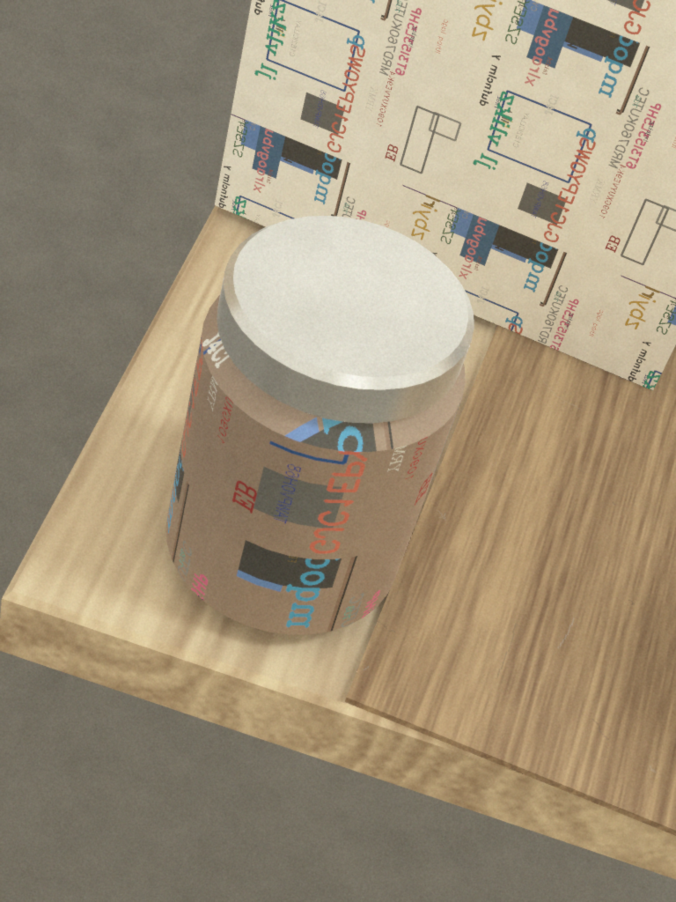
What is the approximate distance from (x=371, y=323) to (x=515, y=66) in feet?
0.457

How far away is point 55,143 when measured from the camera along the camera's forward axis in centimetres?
197.2

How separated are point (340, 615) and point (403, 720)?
3.2 cm

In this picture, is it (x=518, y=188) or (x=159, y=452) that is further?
(x=518, y=188)

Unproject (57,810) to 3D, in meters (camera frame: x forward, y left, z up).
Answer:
(1.326, 0.246, -0.316)

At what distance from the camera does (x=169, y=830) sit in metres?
1.335

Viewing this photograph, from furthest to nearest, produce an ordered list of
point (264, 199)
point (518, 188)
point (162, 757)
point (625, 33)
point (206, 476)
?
point (162, 757) → point (264, 199) → point (518, 188) → point (625, 33) → point (206, 476)

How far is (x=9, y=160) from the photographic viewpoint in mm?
1928

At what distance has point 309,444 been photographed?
1.153 ft

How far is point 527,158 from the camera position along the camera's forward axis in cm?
47.2

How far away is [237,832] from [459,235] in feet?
3.117

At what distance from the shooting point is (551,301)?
0.504 m

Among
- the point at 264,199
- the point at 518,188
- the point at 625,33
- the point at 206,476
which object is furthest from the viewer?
the point at 264,199

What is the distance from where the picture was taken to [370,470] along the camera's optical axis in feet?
1.179

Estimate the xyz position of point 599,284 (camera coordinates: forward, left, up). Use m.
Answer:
(0.492, -0.085, 0.054)

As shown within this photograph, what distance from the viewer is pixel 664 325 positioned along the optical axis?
493mm

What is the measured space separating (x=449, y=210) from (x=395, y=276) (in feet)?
0.442

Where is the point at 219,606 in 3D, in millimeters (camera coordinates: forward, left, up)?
(403, 32, -41)

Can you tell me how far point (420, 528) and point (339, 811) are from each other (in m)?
0.984

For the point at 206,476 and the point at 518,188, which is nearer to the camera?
the point at 206,476

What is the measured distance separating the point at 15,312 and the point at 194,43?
650 millimetres

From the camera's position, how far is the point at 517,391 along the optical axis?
498 millimetres
